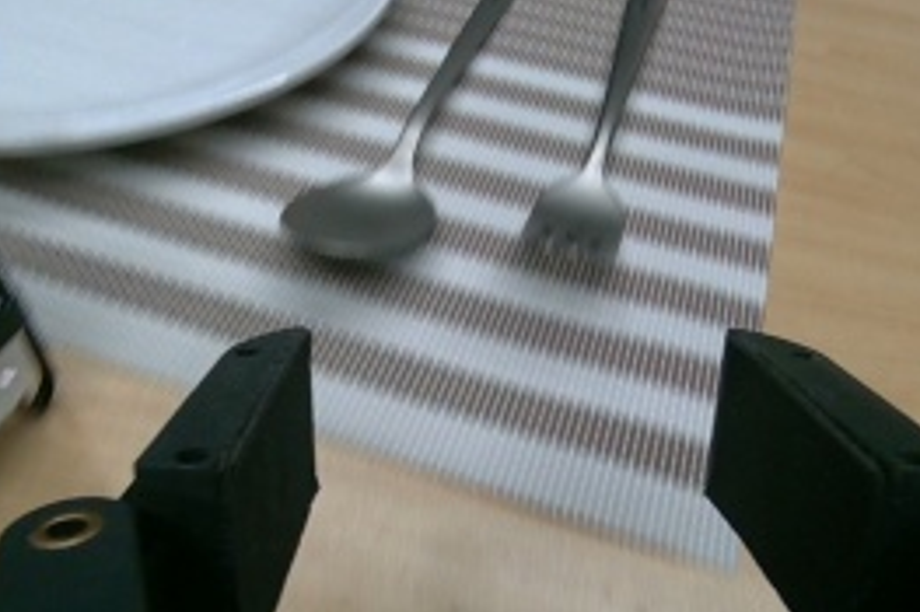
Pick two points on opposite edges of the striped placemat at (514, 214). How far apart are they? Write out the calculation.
Real size ≈ 19.0 cm
Opposite edges: (59, 159), (767, 246)
Apparent size = √((767 - 59)² + (246 - 159)²) = 713 px
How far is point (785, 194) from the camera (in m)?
0.212
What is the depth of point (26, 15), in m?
0.241
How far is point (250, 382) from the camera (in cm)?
8.4
